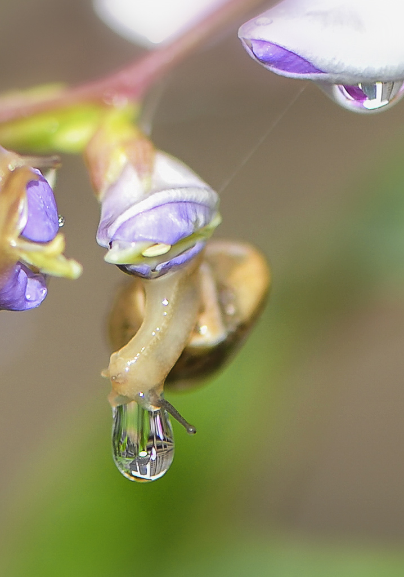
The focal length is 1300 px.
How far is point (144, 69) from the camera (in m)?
0.085
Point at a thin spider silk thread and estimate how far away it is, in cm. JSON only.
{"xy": [259, 142], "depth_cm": 9.2}
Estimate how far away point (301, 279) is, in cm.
12.3
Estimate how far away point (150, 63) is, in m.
0.085
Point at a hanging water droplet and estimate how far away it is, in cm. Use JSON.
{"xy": [142, 442], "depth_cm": 7.5}
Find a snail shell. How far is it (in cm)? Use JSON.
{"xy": [216, 311], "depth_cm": 8.0}
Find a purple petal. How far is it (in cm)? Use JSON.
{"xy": [165, 222], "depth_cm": 7.0}
